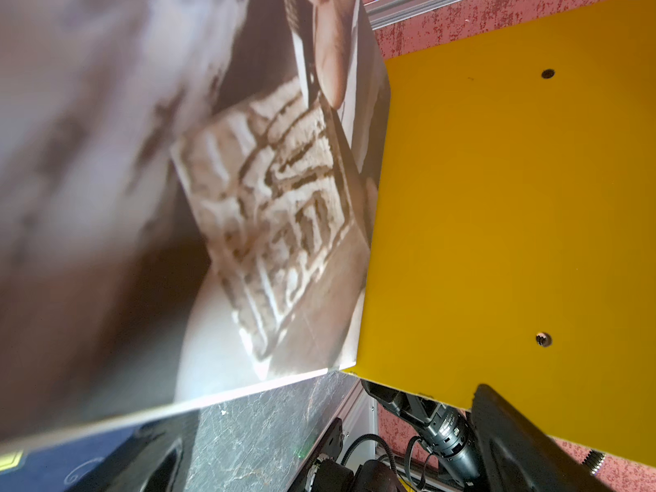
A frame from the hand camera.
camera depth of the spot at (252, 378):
86 mm.
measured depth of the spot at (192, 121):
65 mm.
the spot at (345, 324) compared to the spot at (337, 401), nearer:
The spot at (345, 324).
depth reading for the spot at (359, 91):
140 mm.
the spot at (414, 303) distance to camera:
148 mm.
